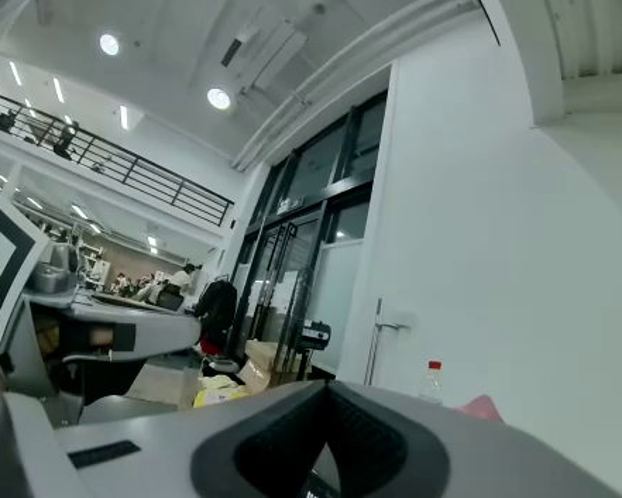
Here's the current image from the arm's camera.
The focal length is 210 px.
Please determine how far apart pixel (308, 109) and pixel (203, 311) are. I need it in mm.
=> 3886 mm.
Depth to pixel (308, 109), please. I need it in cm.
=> 370.1 cm.
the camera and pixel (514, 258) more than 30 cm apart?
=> Yes.
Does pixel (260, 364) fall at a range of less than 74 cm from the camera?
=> No.
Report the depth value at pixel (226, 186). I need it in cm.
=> 539.7 cm.
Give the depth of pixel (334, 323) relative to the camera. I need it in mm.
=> 1760 mm.
